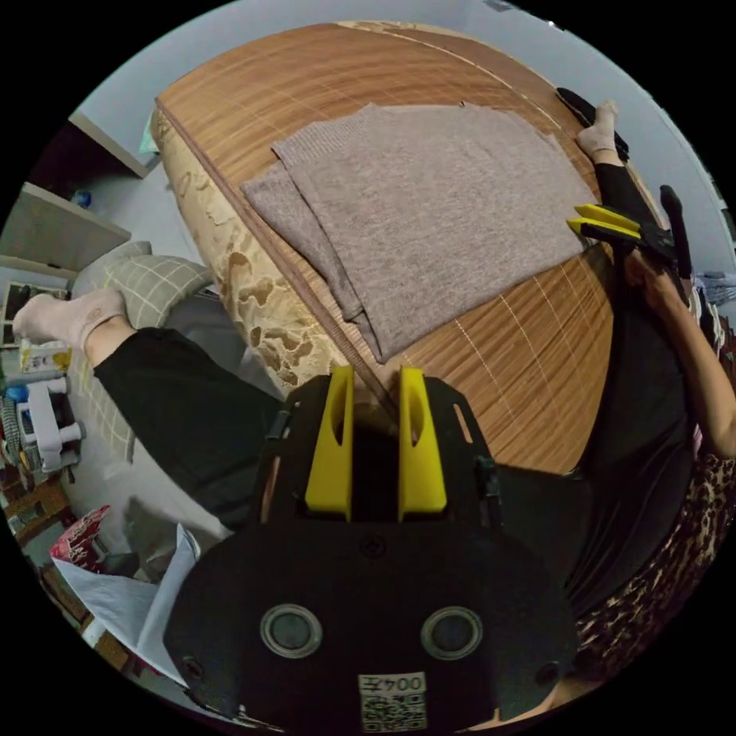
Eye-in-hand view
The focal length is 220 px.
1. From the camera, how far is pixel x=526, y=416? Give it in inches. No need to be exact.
10 in
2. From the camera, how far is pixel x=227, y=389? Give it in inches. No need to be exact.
9 in
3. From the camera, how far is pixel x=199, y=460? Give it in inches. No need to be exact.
6 in
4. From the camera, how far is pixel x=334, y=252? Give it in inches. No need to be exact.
8 in
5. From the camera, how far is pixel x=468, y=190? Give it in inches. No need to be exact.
8 in
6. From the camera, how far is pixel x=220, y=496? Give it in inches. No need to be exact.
6 in
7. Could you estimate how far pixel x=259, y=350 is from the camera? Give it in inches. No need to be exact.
10 in
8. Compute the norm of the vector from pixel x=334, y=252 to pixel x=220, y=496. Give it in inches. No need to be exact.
10 in
